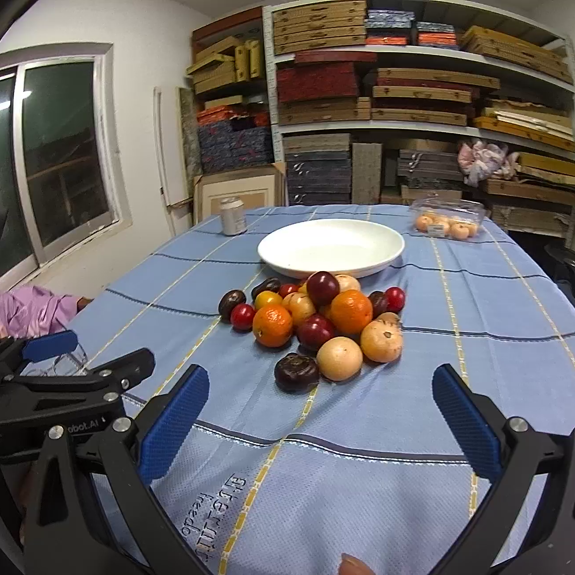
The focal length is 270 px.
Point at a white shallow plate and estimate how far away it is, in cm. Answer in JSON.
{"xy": [359, 248], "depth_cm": 51.3}
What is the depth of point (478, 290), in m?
0.367
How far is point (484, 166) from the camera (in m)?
1.107
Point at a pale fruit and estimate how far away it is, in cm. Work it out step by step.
Position in the image: (339, 358)
Edge pixels: (319, 366), (360, 350)
Span in pixels = sqrt((360 - 319)^2 + (366 - 350)^2) = 44 px
Real span ≈ 4.3 cm
Distance = focal length * real span / span in pixels = 270 * 4.3 / 44 = 26.4 cm
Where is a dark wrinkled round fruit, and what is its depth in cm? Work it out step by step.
Position in the image: (234, 296)
Edge pixels: (220, 316), (240, 290)
Span in pixels = sqrt((240 - 220)^2 + (316 - 290)^2) = 33 px
Real span ≈ 4.2 cm
Distance = focal length * real span / span in pixels = 270 * 4.2 / 33 = 34.4 cm
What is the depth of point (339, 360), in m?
0.247
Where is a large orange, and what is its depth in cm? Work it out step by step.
Position in the image: (351, 310)
Edge pixels: (335, 296), (365, 326)
Span in pixels = sqrt((365 - 335)^2 + (326 - 296)^2) = 42 px
Real span ≈ 4.5 cm
Distance = focal length * real span / span in pixels = 270 * 4.5 / 42 = 28.9 cm
